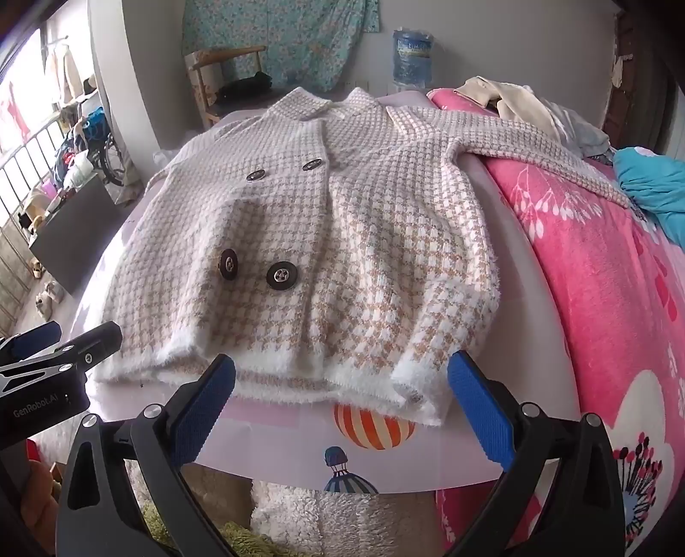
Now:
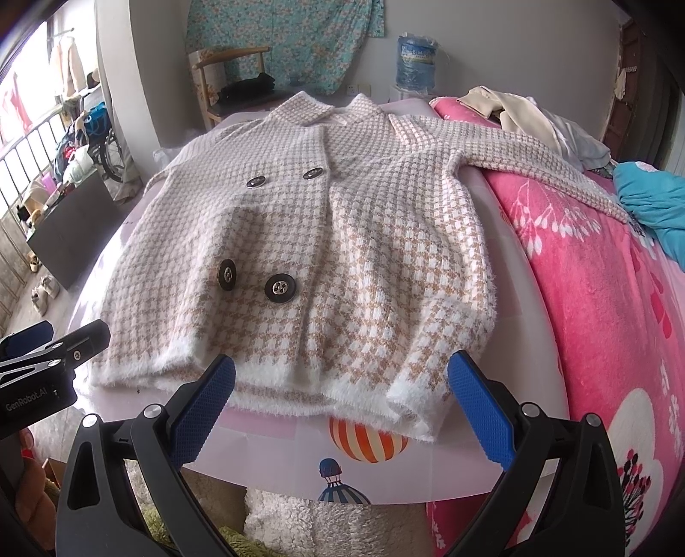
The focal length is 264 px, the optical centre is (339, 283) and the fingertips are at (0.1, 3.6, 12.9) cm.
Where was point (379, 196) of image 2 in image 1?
[378, 184]
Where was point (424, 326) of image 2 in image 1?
[427, 307]
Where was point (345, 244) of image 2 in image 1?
[346, 231]
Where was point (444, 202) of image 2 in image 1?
[444, 188]
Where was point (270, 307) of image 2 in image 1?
[272, 295]
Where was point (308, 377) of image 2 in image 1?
[312, 363]
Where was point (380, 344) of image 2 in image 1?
[383, 327]
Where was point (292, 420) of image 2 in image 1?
[296, 408]
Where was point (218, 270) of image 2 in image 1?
[220, 260]
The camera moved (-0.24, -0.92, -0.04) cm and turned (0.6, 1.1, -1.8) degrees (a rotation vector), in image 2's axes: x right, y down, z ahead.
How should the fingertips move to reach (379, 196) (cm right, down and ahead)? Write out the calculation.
Same point in image 1: (378, 184)
Lens distortion: small
Corrected for the turn = (378, 184) rotated by (-0.6, -1.1, 1.8) degrees = (376, 189)
Parallax in y = 189 − 196 = -7 px, too small to triangulate
Depth by eye ≈ 25.7 cm
Right of the camera ≈ 4.1 cm
Down from the camera ≈ -8.9 cm
From the fingertips = (right, down, depth) − fingertips = (4.1, -8.9, 25.7) − (0.1, 3.6, 12.9) = (4.0, -12.5, 12.8) cm
Would closing now pinch that exact spot? no
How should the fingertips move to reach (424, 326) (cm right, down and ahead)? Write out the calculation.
Same point in image 1: (427, 307)
Lens distortion: too large to triangulate
Depth by eye ≈ 17.2 cm
Right of the camera ≈ 5.8 cm
Down from the camera ≈ 2.9 cm
From the fingertips = (right, down, depth) − fingertips = (5.8, 2.9, 17.2) − (0.1, 3.6, 12.9) = (5.7, -0.7, 4.3) cm
Would closing now pinch that exact spot? no
